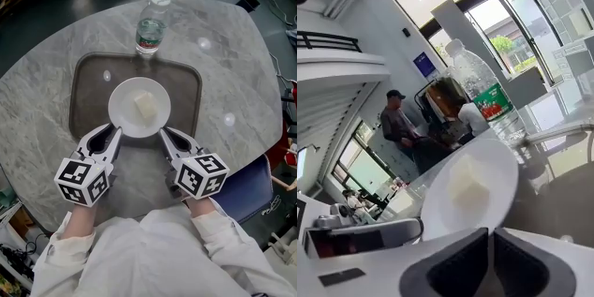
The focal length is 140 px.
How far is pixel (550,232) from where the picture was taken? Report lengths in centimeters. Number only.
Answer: 9.0
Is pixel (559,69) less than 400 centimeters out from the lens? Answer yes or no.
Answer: yes
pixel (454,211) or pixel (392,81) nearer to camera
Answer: pixel (454,211)
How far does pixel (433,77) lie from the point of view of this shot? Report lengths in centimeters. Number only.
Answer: 289.4
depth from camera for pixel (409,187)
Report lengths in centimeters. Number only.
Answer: 62.3
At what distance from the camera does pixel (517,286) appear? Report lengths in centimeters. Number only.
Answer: 5.9
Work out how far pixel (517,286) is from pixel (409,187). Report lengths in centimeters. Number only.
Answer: 60.4
